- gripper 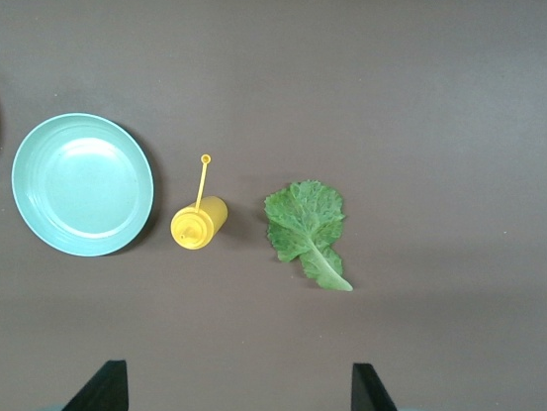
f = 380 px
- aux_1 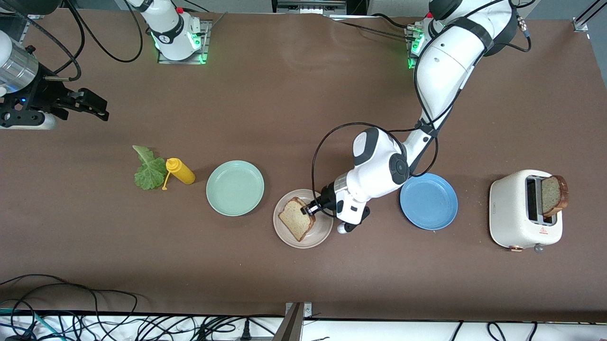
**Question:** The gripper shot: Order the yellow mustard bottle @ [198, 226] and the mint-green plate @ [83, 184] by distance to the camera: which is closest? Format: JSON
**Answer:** {"estimate": "yellow mustard bottle"}

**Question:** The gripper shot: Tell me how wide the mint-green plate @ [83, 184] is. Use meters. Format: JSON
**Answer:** {"estimate_m": 0.200}

